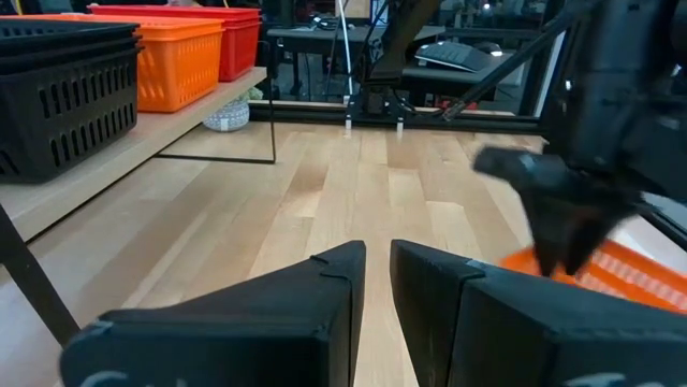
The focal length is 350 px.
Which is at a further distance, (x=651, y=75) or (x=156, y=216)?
(x=156, y=216)

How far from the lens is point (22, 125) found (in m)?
0.188

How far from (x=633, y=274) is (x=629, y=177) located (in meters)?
0.098

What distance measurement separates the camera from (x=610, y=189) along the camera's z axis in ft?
0.795

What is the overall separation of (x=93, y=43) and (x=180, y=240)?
0.240m

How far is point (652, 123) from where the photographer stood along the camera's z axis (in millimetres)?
226

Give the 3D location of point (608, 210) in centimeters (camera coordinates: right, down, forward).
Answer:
(18.3, 0.9, 24.1)

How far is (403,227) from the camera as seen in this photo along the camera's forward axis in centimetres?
44.5

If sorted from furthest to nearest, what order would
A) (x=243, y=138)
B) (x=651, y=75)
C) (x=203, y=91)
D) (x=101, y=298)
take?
(x=243, y=138) → (x=203, y=91) → (x=101, y=298) → (x=651, y=75)

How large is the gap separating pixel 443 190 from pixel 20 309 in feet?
1.683

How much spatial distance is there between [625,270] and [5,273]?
580 millimetres

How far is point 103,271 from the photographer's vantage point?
360mm

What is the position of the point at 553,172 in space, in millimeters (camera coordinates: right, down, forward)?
(142, -17, 238)

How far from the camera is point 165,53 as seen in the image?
293 millimetres

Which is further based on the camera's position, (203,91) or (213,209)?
(213,209)

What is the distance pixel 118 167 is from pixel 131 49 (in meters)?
0.104

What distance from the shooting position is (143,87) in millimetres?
308

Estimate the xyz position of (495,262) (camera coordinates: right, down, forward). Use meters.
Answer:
(0.163, 0.072, 0.381)

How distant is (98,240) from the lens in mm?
411

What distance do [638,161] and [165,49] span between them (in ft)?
1.209

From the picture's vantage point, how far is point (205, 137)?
758 mm

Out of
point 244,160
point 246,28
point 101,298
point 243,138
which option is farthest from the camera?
point 243,138

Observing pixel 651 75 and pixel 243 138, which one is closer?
pixel 651 75
